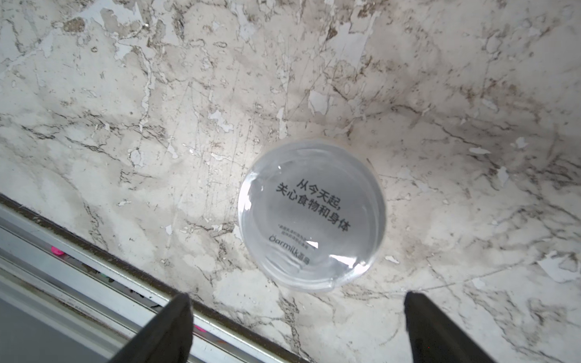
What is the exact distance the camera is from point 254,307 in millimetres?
221

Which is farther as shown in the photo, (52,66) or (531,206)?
(52,66)

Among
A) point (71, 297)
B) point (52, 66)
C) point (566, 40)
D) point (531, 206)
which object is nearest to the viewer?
point (566, 40)

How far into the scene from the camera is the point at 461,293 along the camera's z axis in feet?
0.617

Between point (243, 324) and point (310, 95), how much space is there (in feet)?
0.591

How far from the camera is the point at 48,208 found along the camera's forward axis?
22.8cm

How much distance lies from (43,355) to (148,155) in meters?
0.226

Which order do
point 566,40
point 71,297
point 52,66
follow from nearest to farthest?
1. point 566,40
2. point 52,66
3. point 71,297

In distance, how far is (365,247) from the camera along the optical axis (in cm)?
12.7

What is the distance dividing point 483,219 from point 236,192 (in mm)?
166

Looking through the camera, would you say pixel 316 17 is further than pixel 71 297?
No

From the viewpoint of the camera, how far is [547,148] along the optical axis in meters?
0.154

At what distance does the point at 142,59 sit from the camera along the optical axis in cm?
17.8

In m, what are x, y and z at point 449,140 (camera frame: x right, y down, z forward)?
(0.098, -0.024, 0.161)

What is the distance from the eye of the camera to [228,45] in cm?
16.6

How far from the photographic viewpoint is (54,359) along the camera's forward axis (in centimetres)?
26.5

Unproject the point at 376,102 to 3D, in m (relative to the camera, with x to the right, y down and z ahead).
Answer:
(0.054, -0.046, 0.161)

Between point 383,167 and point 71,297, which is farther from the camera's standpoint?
point 71,297

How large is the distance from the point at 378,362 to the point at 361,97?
189 mm

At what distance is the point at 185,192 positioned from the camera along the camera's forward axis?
0.661ft

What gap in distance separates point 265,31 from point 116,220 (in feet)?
0.599

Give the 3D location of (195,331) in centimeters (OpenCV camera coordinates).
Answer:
(-8.1, 11.9, 23.5)

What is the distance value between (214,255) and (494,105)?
213mm
